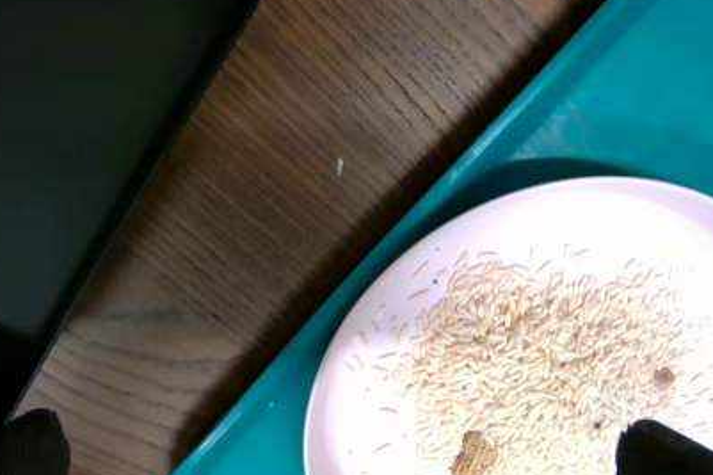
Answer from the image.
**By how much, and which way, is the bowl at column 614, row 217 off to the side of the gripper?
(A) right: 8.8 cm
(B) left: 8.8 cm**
(A)

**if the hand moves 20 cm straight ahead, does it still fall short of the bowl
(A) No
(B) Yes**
(A)

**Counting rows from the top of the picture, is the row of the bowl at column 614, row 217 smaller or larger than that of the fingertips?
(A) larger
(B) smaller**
(B)

